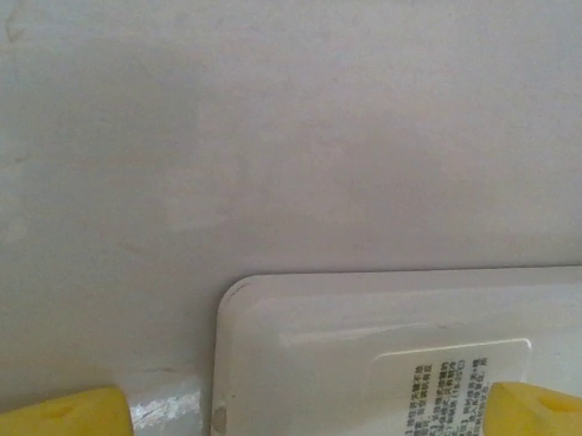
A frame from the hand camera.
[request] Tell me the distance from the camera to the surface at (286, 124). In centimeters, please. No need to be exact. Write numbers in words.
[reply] Nine centimetres.
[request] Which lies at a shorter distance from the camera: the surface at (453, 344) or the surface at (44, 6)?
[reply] The surface at (44, 6).
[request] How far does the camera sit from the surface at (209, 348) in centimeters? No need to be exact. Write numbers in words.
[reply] Nine centimetres.
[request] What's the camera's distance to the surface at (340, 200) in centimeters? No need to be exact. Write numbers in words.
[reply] Ten centimetres.
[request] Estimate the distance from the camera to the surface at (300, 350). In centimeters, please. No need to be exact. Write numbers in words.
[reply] Nine centimetres.
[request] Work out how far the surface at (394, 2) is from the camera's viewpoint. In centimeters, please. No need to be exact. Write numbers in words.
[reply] Nine centimetres.
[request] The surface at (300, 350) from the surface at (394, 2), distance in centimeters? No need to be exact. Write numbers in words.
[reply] Seven centimetres.
